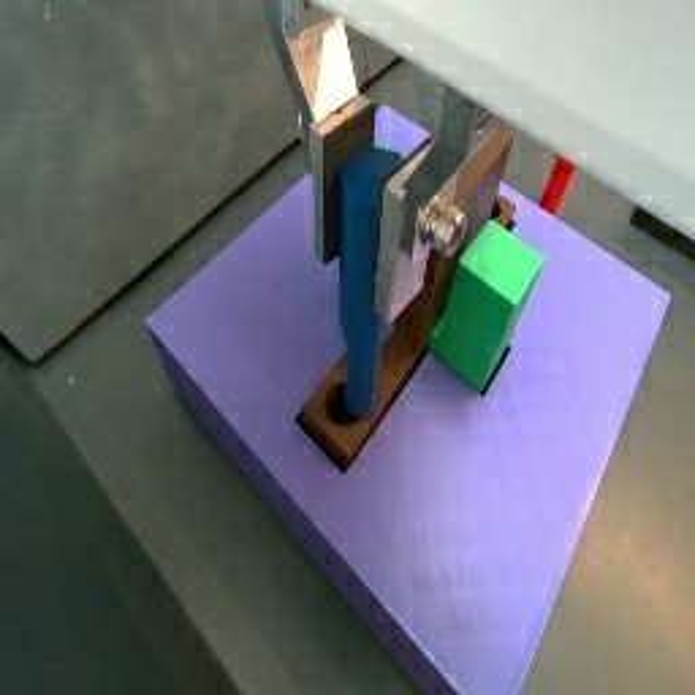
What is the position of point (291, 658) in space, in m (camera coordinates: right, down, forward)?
(-0.025, 0.120, 0.218)

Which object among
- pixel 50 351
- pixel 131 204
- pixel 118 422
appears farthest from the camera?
pixel 131 204

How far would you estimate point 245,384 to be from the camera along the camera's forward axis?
0.228 meters

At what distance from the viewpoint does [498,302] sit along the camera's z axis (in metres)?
0.192

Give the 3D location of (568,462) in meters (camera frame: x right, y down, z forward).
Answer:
(0.115, 0.042, 0.212)

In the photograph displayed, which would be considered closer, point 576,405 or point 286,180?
point 576,405

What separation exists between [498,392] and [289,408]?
0.113 metres

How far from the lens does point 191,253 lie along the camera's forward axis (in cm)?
34.5

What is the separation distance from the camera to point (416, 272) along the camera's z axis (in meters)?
0.138

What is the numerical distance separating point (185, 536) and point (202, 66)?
278mm

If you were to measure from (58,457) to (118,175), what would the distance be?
16.2 cm

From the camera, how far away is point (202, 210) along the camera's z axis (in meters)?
0.353

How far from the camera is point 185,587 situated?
233 millimetres

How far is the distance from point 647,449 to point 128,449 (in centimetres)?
33.7

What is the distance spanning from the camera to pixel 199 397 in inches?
9.43

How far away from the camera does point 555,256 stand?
0.911ft

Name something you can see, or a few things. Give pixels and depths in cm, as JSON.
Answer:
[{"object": "board", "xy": [517, 517], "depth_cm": 19.9}]

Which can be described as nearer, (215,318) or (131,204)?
(215,318)
